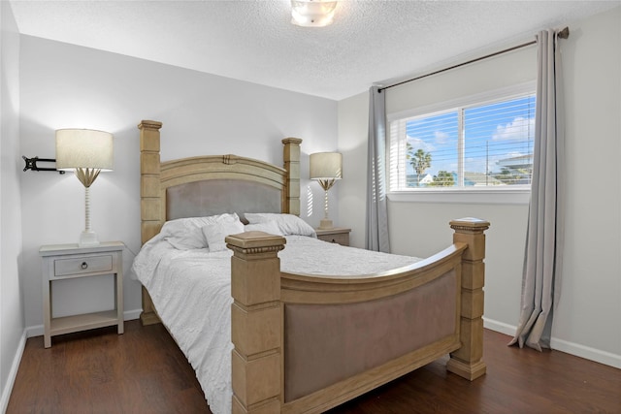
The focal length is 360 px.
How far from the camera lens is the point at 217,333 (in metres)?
1.68

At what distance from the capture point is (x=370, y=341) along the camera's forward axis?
1.83 metres

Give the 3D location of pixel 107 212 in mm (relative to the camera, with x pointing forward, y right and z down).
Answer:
(3221, -1796, 51)

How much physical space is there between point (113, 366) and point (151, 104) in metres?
2.28

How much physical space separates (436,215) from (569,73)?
157 centimetres

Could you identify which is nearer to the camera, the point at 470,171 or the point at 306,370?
the point at 306,370

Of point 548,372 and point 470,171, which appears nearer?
point 548,372

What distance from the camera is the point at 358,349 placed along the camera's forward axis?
5.84 ft

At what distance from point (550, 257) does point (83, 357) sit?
343cm

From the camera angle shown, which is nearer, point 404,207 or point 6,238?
point 6,238

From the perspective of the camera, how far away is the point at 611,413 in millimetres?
1931

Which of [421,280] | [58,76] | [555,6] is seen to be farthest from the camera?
[58,76]

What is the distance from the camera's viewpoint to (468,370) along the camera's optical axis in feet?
7.45

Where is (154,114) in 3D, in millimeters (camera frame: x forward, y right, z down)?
(3445, -1472, -871)

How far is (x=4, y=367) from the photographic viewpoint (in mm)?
2010

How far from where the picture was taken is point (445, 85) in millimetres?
3527

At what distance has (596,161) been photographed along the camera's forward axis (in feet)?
8.44

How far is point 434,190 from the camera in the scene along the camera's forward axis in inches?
143

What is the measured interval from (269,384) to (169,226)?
205 centimetres

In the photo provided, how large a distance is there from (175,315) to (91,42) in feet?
7.87

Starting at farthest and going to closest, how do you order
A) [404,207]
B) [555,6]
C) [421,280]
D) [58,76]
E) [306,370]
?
[404,207], [58,76], [555,6], [421,280], [306,370]

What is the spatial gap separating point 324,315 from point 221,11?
2111 mm

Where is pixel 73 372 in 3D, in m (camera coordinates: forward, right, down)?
(2.34, -1.52, 1.07)
